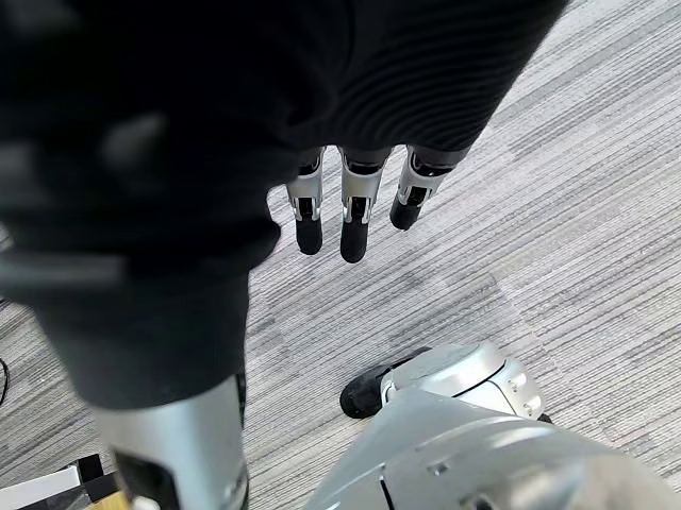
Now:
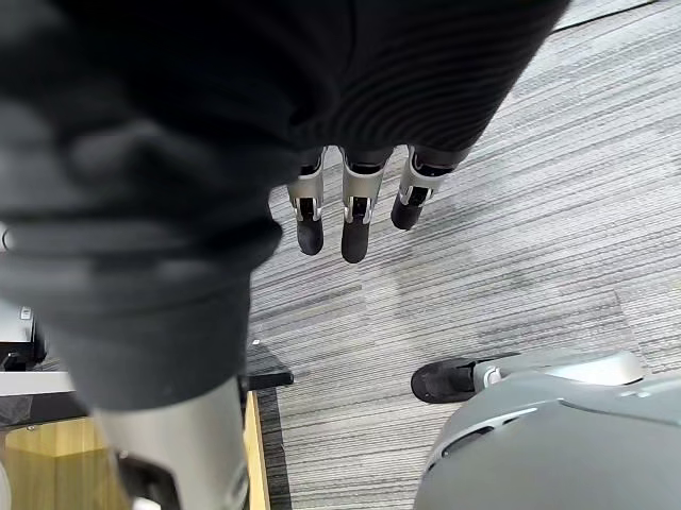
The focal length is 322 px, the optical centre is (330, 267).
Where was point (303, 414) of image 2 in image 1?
hidden
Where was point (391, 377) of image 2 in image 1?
[321, 403]
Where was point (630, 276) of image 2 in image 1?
[498, 257]
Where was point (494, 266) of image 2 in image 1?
[388, 272]
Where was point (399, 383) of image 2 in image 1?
[330, 406]
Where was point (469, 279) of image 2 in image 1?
[370, 290]
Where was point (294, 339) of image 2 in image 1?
hidden
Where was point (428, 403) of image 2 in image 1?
[359, 419]
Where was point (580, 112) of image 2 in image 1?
hidden
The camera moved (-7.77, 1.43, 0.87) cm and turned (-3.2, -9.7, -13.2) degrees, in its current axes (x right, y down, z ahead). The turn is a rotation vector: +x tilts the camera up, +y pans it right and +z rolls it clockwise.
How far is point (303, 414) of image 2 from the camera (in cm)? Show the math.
Same point in image 1: hidden, so can't triangulate
Depth by eye ~ 61.9 cm
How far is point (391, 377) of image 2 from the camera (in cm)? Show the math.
Same point in image 1: (321, 403)
Lens distortion: small
With the camera's turn undone = (321, 403) rotated by (3.2, 9.7, 13.2) degrees = (347, 383)
Parallax in x = 347 - 391 = -44 px
Pixels from centre = 347 - 330 = 17 px
Depth = (focal length * move right - pixels from centre * move ahead) / parallax = (322 * (-7.77) - 17 * 0.87) / (-44) = (-2501.94 - 14.79) / (-44) = -2516.73 / (-44) = 57.2 cm
